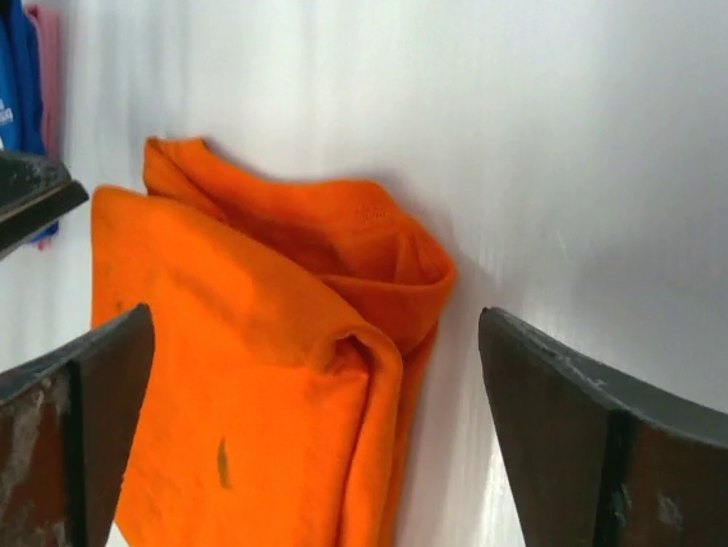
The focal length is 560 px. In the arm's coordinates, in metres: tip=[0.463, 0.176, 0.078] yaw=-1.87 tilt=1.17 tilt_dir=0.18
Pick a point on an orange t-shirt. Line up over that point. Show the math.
Orange t-shirt: at (291, 277)
Spot straight below the gripper: (411, 315)
Gap right in the picture ≈ -0.034 m
Gap up in the picture ≈ 0.012 m
Picture right, in the arm's axes = (cos(yaw), sin(yaw)) = (cos(-1.87), sin(-1.87)) = (-0.295, -0.956)
Picture up, in the arm's axes = (-sin(yaw), cos(yaw)) = (0.956, -0.295)
Move = gap right * picture right + gap up * picture up = -0.034 * (-0.295, -0.956) + 0.012 * (0.956, -0.295) = (0.022, 0.029) m
Target = tip + move = (0.463, 0.176) + (0.022, 0.029) = (0.485, 0.205) m
Distance to move = sqrt(0.022^2 + 0.029^2) = 0.036 m
Lined up before moving (within 0.02 m)? 0.036 >= 0.02, so no
